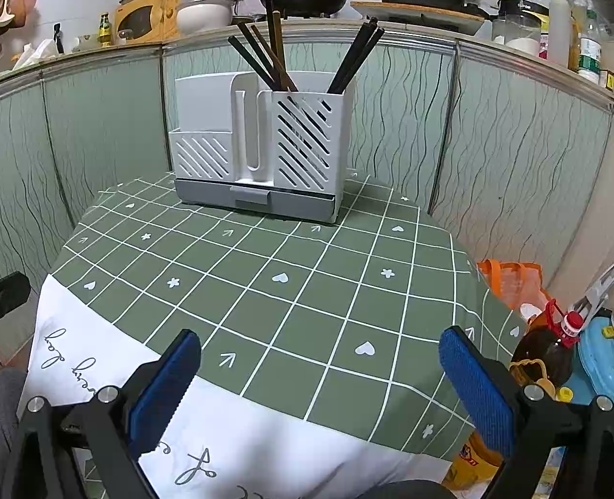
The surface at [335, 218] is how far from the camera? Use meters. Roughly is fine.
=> The surface at [335, 218] sits about 0.38 meters away.
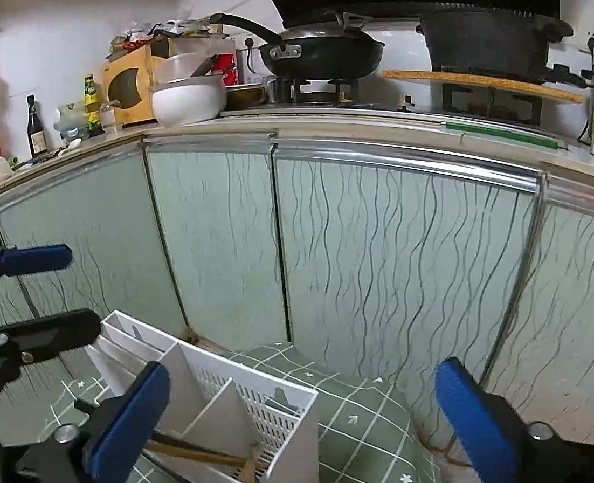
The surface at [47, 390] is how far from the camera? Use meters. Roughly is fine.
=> The surface at [47, 390] sits about 0.66 meters away.
